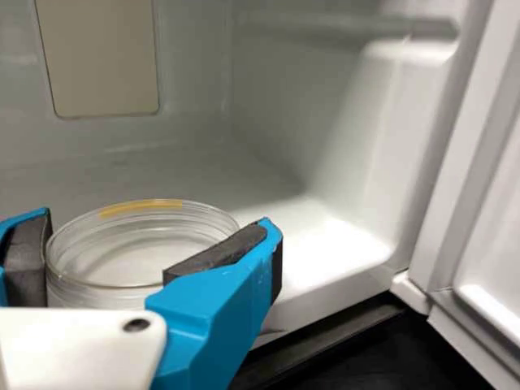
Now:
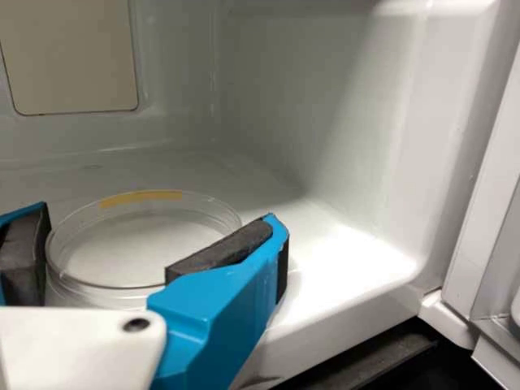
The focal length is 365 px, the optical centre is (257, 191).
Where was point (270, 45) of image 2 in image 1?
[276, 63]
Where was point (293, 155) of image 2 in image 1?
[294, 158]
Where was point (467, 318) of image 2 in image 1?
[425, 291]
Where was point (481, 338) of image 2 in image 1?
[434, 306]
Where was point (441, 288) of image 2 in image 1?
[408, 268]
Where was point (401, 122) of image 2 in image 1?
[380, 140]
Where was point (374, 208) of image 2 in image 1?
[358, 205]
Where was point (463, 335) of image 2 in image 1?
[422, 304]
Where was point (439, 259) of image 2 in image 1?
[407, 246]
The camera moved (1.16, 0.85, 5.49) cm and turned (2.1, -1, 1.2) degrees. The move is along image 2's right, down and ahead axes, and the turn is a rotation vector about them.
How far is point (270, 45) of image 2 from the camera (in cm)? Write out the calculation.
In image 1: (276, 63)
Lens distortion: small
With the camera's turn undone = (276, 63) rotated by (-2.1, 1, -1.2) degrees = (280, 77)
Parallax in y = 77 - 45 = 32 px
Pixels from centre = 77 - 191 = -114 px
Depth = (focal length · move down - pixels from centre · move ahead) / parallax = (365 · 0.85 - (-114) · 5.49) / 32 = (310.25 - (-625.86)) / 32 = 936.11 / 32 = 29.3 cm
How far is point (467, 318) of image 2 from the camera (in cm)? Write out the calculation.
In image 1: (425, 291)
Lens distortion: small
With the camera's turn undone = (425, 291) rotated by (-2.1, 1, -1.2) degrees = (437, 303)
Parallax in x = 437 - 467 = -30 px
Pixels from centre = 437 - 257 = 180 px
Depth = (focal length · move right - pixels from centre · move ahead) / parallax = (365 · 1.16 - 180 · 5.49) / (-30) = (423.4 - 988.2) / (-30) = -564.8 / (-30) = 18.8 cm
